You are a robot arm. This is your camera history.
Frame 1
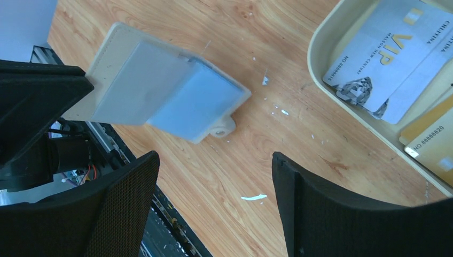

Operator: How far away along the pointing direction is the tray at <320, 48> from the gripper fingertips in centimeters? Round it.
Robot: 10 centimetres.
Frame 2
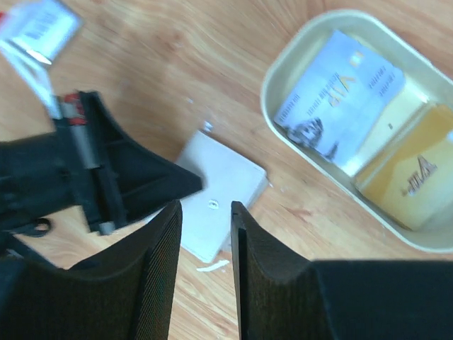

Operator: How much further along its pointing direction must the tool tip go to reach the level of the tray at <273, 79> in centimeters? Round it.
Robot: 12 centimetres.
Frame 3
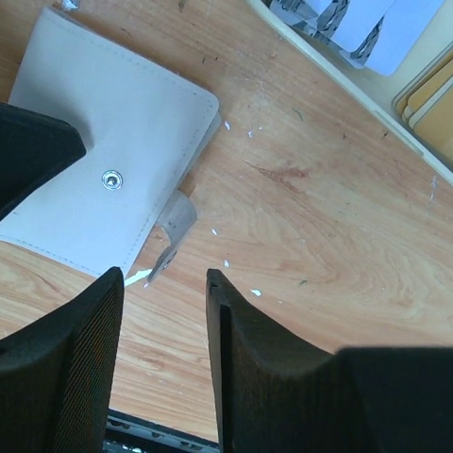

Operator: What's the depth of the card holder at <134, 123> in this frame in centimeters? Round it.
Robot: 16 centimetres.
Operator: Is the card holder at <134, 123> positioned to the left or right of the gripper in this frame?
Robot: Left.
